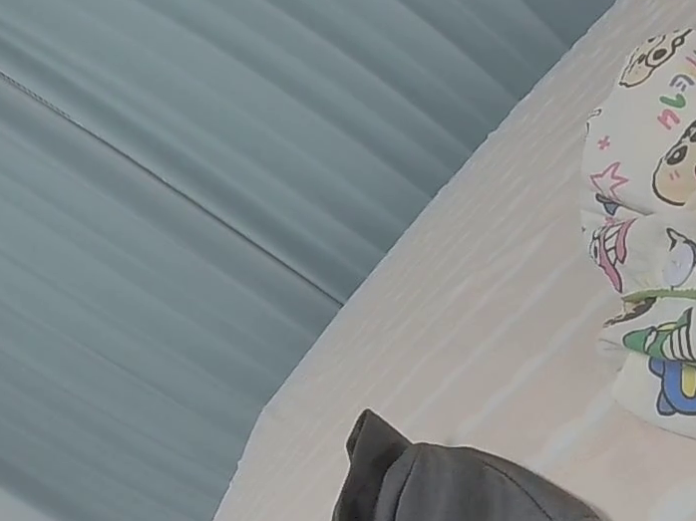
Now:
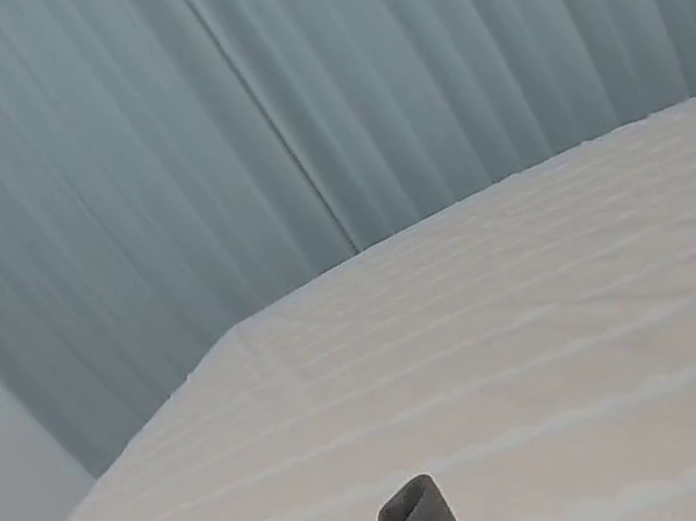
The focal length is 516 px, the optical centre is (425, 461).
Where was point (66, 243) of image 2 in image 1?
[96, 394]
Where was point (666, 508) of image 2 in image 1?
[542, 370]
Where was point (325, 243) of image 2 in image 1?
[313, 308]
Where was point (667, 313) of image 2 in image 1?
[540, 243]
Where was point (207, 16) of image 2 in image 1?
[141, 159]
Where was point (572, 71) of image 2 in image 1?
[460, 77]
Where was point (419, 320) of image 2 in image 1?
[389, 334]
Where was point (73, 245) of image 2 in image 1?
[103, 393]
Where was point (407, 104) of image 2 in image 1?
[335, 165]
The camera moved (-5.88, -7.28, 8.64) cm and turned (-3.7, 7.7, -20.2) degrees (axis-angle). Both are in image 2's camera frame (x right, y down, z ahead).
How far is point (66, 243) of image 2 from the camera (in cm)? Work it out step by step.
In image 1: (96, 394)
Lens distortion: too large to triangulate
Depth ≈ 148.9 cm
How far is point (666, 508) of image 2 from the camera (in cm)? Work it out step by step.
In image 1: (542, 370)
Lens distortion: too large to triangulate
Depth ≈ 21.3 cm
